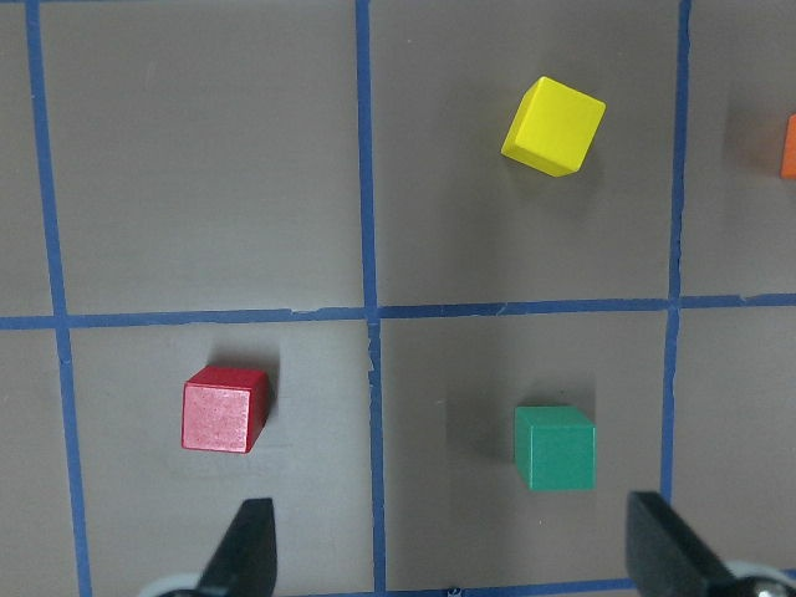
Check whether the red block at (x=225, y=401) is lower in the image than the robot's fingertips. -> no
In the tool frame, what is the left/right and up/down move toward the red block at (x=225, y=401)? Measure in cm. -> left 13.7 centimetres, down 4.0 centimetres
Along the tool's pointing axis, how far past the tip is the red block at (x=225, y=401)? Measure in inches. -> 9.4 inches
